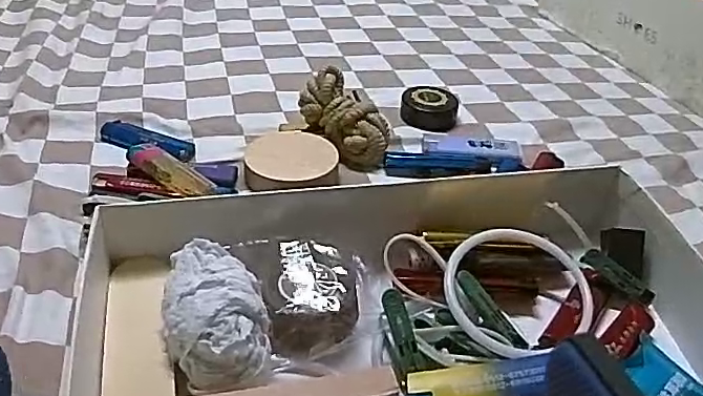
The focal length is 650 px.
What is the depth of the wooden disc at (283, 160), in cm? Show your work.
Real span ~ 6.7 cm
Opposite edges: (243, 163), (338, 156)
Span in the image = sqrt((338 - 243)**2 + (163 - 156)**2) = 95 px
Depth = focal length * real span / span in the image = 650 * 6.7 / 95 = 45.8 cm
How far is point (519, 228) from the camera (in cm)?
36.0
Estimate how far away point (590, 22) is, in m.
0.700
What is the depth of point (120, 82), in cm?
59.8
